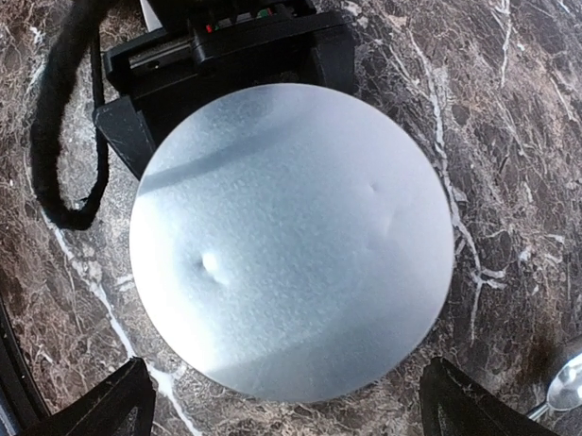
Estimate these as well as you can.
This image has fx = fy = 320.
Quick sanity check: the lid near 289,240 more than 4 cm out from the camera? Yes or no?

yes

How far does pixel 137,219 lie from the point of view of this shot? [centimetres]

roughly 7.8 cm

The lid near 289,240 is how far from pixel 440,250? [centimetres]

roughly 3.7 cm

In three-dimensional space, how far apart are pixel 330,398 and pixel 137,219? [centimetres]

roughly 6.6 cm

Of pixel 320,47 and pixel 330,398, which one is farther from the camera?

pixel 320,47

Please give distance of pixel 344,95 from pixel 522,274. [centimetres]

roughly 20.8 cm

